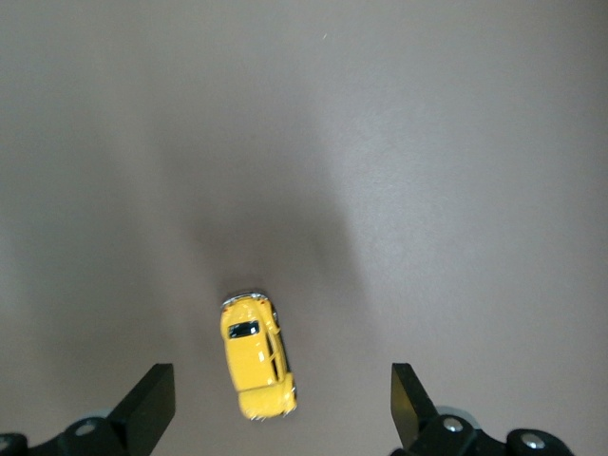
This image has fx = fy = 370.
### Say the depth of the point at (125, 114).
The point at (125, 114) sits about 12.3 inches away.

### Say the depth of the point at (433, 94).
The point at (433, 94) sits about 11.6 inches away.

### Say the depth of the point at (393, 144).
The point at (393, 144) sits about 11.8 inches away.

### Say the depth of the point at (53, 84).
The point at (53, 84) sits about 12.3 inches away.

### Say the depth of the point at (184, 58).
The point at (184, 58) sits about 11.9 inches away.

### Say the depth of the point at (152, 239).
The point at (152, 239) sits about 12.7 inches away.

